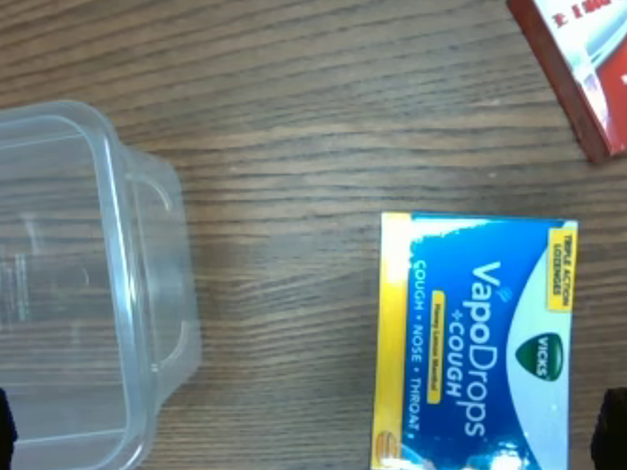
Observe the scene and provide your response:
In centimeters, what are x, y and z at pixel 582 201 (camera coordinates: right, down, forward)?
(12.3, -1.6, 28.4)

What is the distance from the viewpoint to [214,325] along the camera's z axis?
0.308 metres

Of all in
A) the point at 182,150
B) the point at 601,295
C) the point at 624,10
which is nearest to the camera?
the point at 624,10

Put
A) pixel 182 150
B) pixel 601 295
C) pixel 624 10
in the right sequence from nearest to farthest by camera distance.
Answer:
pixel 624 10, pixel 601 295, pixel 182 150

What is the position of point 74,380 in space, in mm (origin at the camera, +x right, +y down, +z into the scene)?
(-124, 75, 318)

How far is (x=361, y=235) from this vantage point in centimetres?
29.7

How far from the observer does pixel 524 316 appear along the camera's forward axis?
10.18 inches

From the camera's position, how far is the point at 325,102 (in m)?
0.298

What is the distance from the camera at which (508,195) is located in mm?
288

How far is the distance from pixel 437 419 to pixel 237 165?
0.493 ft

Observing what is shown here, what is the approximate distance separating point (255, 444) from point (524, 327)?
5.53 inches

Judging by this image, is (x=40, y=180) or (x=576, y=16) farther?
(x=40, y=180)

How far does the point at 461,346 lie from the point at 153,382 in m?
0.127

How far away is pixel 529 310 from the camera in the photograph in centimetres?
25.8

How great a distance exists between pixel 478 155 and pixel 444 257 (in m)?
0.058

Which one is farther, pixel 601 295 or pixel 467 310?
pixel 601 295

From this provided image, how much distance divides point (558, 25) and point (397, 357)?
15.6 centimetres

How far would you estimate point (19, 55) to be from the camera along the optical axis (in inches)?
12.57

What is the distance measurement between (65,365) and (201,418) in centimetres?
7.7

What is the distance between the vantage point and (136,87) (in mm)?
311

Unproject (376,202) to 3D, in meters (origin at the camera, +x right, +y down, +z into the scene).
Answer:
(0.030, -0.016, 0.296)

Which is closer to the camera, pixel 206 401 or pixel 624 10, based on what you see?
pixel 624 10

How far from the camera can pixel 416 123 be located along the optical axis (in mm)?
293
